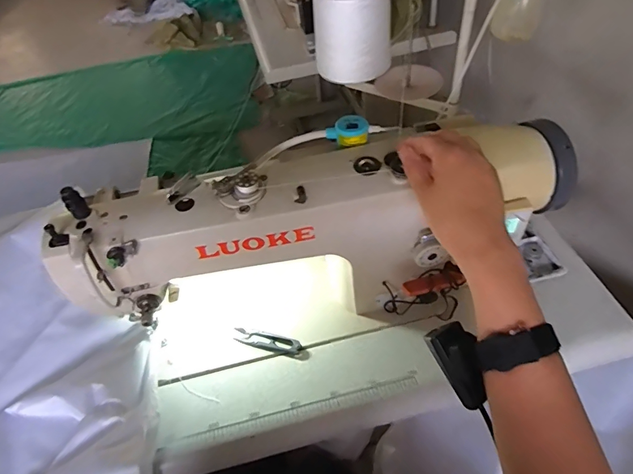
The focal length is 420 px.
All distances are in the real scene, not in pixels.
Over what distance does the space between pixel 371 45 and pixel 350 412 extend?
2.047 ft

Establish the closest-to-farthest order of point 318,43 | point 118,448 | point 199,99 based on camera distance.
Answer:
point 118,448
point 318,43
point 199,99

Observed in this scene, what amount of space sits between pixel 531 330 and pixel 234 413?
1.218ft

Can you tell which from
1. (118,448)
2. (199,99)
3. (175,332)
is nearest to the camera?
(118,448)

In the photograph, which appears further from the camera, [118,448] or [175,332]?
[175,332]

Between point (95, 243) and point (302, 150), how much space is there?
0.258 meters

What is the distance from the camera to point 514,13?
629 millimetres

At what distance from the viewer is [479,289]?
12.97 inches

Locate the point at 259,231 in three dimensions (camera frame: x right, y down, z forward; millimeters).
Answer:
(-61, -6, 444)

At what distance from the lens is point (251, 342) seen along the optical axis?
581 millimetres

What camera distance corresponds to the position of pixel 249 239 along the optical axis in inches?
17.71

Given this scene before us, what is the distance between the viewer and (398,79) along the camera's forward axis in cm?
83.8

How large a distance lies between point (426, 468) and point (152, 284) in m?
0.571

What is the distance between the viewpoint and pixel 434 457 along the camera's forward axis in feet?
2.393

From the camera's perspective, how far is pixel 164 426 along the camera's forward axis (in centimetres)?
51.7

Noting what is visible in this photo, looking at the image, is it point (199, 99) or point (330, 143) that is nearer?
point (330, 143)

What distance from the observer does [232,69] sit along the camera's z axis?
2.718 metres

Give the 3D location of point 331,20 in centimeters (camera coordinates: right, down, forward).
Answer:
(2.7, -39.5, 76.6)

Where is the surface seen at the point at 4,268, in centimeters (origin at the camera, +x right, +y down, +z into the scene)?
(-47.5, 4.8, 64.1)

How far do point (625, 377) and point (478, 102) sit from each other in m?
0.657

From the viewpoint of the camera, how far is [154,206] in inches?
17.73

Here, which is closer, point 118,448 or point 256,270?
point 118,448

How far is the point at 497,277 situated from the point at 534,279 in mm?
346
